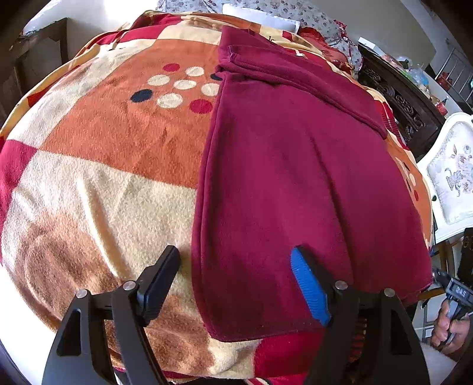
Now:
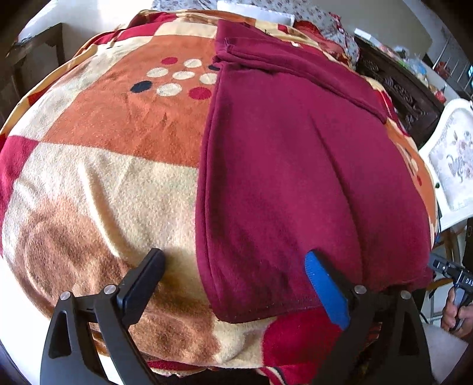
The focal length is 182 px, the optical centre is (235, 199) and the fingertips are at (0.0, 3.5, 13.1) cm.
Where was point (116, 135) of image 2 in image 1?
[115, 149]
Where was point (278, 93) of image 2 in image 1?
[280, 108]
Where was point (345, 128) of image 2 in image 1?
[344, 144]
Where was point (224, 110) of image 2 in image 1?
[225, 126]
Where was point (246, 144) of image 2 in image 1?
[245, 164]
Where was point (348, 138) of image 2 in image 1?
[346, 156]
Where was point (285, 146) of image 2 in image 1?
[283, 167]
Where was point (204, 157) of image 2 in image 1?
[203, 180]
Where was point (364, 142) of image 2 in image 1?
[363, 159]
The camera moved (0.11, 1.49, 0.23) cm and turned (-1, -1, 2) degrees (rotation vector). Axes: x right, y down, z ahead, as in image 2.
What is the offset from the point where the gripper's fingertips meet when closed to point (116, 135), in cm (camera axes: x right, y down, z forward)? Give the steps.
Match in image 1: (115, 149)
Lens distortion: too large to triangulate
Depth by eye ≈ 13.8 cm
Right of the camera ≈ -11.3 cm
Down from the camera ≈ -6.1 cm
From the fingertips = (right, down, depth) - fingertips = (-11.3, -6.1, 13.8) - (0.0, 3.5, 13.1) = (-11.3, -9.6, 0.7) cm
Between the fingers? no
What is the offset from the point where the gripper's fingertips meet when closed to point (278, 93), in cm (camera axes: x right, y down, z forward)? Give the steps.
Match in image 1: (280, 108)
Lens distortion: too large to triangulate
Depth by eye ≈ 20.7 cm
Right of the camera ≈ 5.8 cm
Down from the camera ≈ -14.0 cm
From the fingertips = (right, down, depth) - fingertips = (5.8, -14.0, 20.7) - (0.0, 3.5, 13.1) = (5.8, -17.5, 7.6) cm
Between the fingers? no
